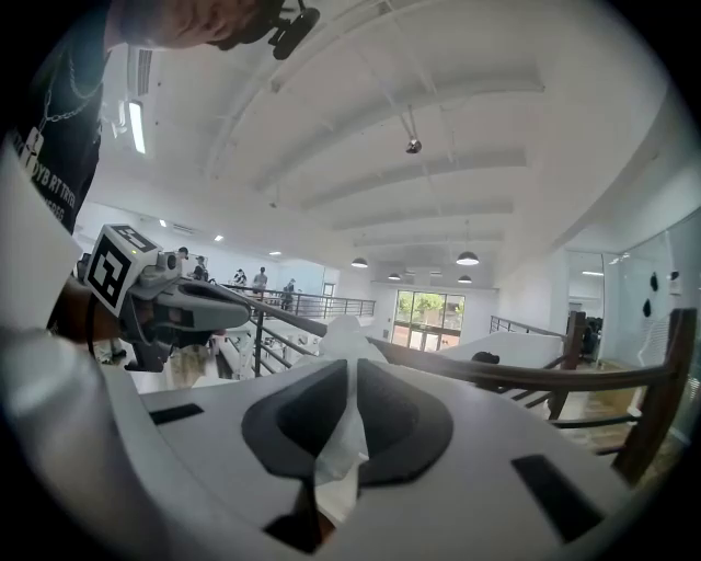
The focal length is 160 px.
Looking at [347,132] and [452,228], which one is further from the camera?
[452,228]

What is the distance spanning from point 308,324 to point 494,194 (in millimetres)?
4622

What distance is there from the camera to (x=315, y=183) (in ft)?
12.939

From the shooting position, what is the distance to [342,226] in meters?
5.868

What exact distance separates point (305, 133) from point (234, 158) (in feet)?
5.903

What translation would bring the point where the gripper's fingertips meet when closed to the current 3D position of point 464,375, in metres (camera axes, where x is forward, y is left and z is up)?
(0.413, -0.451, -0.326)

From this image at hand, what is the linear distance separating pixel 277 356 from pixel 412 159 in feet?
12.462

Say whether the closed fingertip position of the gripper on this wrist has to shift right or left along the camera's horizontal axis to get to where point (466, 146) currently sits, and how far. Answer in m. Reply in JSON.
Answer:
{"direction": "right", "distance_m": 1.961}

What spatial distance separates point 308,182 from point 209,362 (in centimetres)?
442.6

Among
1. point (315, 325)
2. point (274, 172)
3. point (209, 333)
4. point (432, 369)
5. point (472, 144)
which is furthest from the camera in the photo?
point (274, 172)

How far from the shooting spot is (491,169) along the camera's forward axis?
222.6 cm

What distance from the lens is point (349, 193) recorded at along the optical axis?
3.931 meters

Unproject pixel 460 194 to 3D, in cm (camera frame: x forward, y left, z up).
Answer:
(326.8, -259.0, 201.8)

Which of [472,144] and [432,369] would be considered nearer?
[432,369]

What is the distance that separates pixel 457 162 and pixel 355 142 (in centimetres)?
192.7

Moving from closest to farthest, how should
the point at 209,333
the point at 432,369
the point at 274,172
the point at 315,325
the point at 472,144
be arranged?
the point at 209,333 < the point at 432,369 < the point at 315,325 < the point at 472,144 < the point at 274,172

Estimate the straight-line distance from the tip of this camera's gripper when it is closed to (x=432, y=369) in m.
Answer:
0.685

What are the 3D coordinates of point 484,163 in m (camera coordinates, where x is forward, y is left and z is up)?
(2.181, -2.454, 2.133)

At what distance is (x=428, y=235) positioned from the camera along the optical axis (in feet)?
18.102

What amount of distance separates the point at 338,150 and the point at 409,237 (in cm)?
402.5

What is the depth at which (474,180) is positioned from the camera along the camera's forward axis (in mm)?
2687

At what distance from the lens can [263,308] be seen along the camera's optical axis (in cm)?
151.1

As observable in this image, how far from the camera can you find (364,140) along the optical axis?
243.2cm

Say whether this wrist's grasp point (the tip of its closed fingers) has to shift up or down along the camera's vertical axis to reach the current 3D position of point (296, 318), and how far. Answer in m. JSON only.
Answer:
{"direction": "down", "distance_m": 0.241}

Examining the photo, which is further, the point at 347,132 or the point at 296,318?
the point at 347,132

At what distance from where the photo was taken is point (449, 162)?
8.270 ft

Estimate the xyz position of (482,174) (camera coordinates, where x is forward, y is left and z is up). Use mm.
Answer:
(2461, -2614, 2091)
